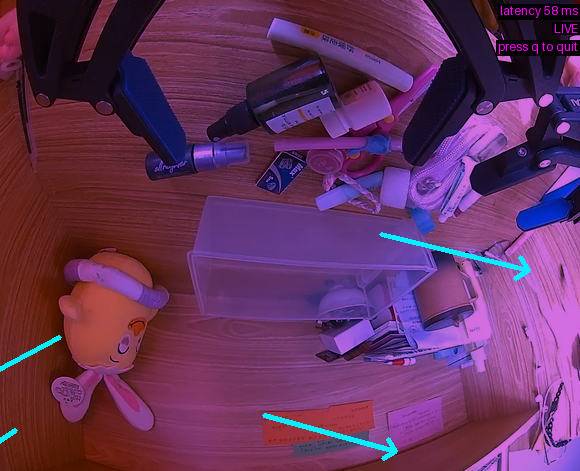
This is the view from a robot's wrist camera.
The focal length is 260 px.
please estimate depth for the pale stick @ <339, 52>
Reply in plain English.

Judging by eye, the pale stick @ <339, 52> is 5.2 inches from the camera.

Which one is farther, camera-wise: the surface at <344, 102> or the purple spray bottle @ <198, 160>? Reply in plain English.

Of the surface at <344, 102> and the purple spray bottle @ <198, 160>, the more remote from the camera is the purple spray bottle @ <198, 160>.

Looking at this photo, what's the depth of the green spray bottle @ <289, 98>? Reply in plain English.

The camera sees the green spray bottle @ <289, 98> at a depth of 5.4 inches.

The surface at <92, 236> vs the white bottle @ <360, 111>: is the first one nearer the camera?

no

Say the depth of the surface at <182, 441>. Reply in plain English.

The distance between the lens and the surface at <182, 441> is 11.1 inches.

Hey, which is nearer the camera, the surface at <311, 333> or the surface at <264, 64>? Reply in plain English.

Measured from the camera, the closer of the surface at <311, 333> and the surface at <264, 64> is the surface at <264, 64>.

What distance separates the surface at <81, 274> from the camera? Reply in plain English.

The distance from the camera to the surface at <81, 274> is 8.9 inches.

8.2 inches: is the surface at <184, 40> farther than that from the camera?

no

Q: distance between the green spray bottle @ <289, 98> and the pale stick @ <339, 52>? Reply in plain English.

The estimated distance from the pale stick @ <339, 52> to the green spray bottle @ <289, 98> is 1.9 inches.

